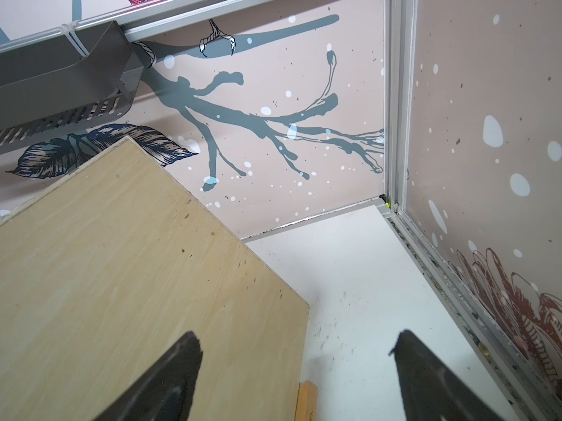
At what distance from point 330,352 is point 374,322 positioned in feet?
0.262

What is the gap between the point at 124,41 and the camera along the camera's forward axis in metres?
0.333

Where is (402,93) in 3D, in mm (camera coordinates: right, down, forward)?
(227, -201, 420)

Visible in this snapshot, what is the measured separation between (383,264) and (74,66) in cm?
48.9

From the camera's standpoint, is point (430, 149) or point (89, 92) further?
point (430, 149)

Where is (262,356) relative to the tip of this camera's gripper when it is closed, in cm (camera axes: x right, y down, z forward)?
(-2.7, 9.6, 16.1)

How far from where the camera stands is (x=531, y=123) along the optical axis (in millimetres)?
202

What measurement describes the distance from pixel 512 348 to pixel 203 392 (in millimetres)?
420

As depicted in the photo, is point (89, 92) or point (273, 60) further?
point (273, 60)

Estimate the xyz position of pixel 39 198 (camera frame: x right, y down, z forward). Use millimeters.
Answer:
(-158, -8, 168)

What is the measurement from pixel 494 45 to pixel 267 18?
31.2 centimetres

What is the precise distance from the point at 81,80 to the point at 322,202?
464mm

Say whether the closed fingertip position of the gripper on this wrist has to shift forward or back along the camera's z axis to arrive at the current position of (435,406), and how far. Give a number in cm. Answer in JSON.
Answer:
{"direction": "back", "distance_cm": 2.8}

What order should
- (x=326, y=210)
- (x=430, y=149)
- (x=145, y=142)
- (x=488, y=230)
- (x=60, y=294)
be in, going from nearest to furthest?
(x=60, y=294) < (x=488, y=230) < (x=430, y=149) < (x=145, y=142) < (x=326, y=210)

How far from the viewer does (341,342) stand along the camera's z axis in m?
0.351

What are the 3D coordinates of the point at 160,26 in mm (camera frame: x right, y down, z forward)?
(-165, -238, 338)

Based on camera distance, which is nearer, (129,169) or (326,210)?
(129,169)

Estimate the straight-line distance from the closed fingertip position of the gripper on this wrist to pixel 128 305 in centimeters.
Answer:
14.9

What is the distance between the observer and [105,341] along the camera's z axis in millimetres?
167

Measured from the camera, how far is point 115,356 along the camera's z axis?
168 millimetres

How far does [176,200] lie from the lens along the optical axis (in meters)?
0.244

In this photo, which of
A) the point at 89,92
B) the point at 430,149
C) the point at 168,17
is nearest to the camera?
the point at 89,92

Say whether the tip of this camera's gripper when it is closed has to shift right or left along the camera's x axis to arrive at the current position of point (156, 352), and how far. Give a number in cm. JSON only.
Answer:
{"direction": "left", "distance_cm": 10.1}

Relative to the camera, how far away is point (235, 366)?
0.753 ft

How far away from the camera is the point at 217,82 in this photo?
1.396 ft

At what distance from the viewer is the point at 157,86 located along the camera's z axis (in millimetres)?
424
